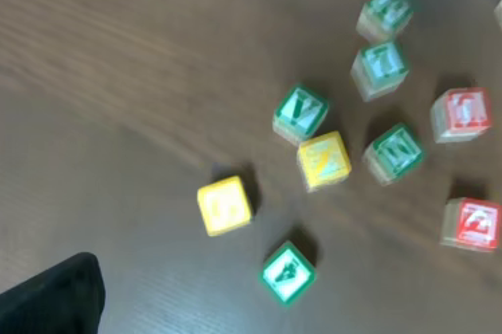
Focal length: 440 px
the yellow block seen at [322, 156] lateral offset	1 cm to the right.
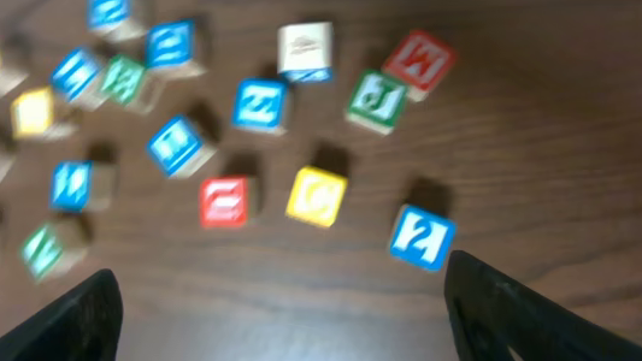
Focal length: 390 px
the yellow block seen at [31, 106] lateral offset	19 cm to the left.
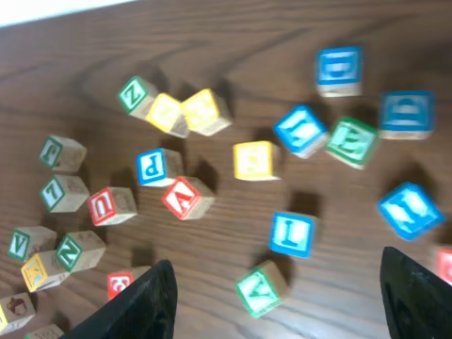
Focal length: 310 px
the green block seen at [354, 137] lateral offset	6 cm to the right.
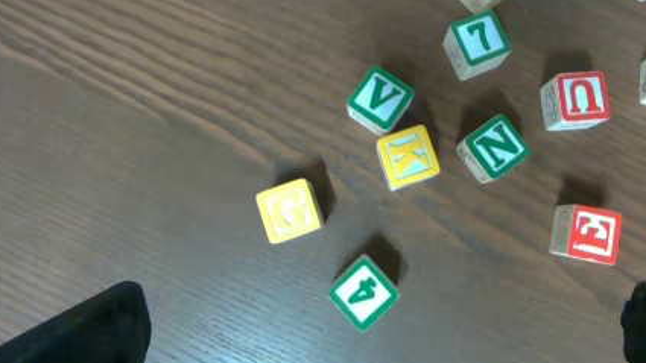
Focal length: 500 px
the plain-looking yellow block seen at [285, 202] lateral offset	5 cm to the left.
